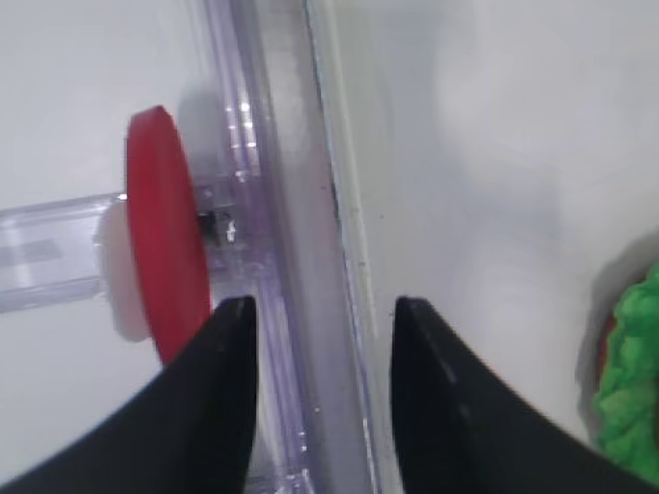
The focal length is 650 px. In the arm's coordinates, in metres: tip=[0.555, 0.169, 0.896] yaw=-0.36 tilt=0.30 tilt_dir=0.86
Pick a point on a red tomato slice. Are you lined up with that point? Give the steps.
Red tomato slice: pixel (167, 242)
Spot straight below the gripper: (289, 224)
Error right in the picture ~ -0.033 m
Error up in the picture ~ 0.010 m (measured in the arm's xy plane; from this camera angle, the point appears below the landing spot)
Picture right, in the arm's axes = (cos(yaw), sin(yaw)) = (cos(-0.36), sin(-0.36)) = (0.936, -0.352)
Picture up, in the arm's axes = (-sin(yaw), cos(yaw)) = (0.352, 0.936)
Move = error right * picture right + error up * picture up = -0.033 * (0.936, -0.352) + 0.010 * (0.352, 0.936) = (-0.027, 0.021) m
Target = tip + move = (0.555, 0.169) + (-0.027, 0.021) = (0.528, 0.190) m
Length of the move = sqrt((-0.027)**2 + 0.021**2) = 0.034 m
Lined up (within 0.02 m)? 0.034 >= 0.02, so no
